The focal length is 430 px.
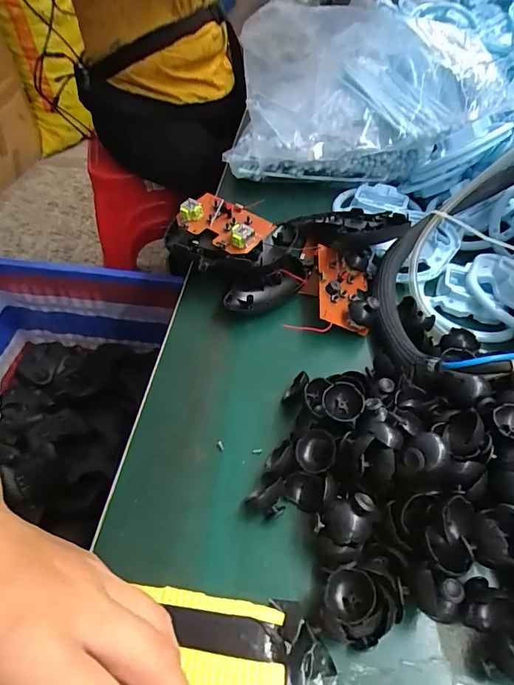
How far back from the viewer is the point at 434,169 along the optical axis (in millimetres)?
474

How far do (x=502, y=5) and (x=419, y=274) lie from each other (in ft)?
4.016

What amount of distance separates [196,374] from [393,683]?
0.776 feet

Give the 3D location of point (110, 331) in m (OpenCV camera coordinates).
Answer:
(-0.388, -0.028, 1.142)

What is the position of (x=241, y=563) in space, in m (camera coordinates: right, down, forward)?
(-0.009, 0.131, 0.255)

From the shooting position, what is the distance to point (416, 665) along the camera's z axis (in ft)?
0.739

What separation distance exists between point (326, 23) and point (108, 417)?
87.1cm

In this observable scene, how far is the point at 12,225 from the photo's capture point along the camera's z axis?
2.073 metres

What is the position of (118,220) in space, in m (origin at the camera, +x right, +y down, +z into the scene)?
(-0.382, -0.337, 1.190)

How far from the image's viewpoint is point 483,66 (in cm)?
45.6

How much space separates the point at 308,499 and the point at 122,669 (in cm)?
13.8

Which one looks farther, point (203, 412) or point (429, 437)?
point (203, 412)

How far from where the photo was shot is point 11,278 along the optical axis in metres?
1.034

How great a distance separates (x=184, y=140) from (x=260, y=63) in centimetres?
36.2

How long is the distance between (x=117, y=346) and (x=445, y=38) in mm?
978

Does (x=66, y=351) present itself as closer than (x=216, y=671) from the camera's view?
No

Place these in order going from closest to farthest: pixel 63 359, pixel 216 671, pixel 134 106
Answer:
pixel 216 671
pixel 134 106
pixel 63 359

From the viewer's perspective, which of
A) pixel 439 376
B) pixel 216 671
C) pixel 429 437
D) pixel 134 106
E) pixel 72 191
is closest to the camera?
pixel 216 671

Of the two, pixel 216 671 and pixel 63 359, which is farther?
pixel 63 359

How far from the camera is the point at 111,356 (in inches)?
46.33

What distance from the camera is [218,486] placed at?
0.950 ft

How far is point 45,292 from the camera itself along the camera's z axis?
1.058 meters

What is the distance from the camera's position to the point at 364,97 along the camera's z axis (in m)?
0.524
